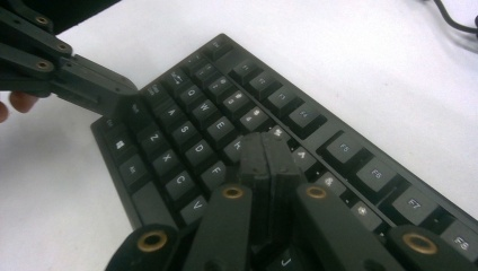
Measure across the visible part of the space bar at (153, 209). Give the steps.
Actual size: about 1.5 cm
Edge pixels: (140, 216), (164, 204)
Apparent size = sqrt((164 - 140)^2 + (216 - 204)^2) = 27 px
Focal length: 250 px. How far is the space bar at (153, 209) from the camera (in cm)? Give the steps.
Distance = focal length * actual size / apparent size = 250 * 1.5 / 27 = 13.9 cm
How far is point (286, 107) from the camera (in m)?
0.147
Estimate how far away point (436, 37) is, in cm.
17.8
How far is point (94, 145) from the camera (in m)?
0.191
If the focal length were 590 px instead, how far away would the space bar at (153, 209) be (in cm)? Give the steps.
Distance = focal length * actual size / apparent size = 590 * 1.5 / 27 = 32.8 cm
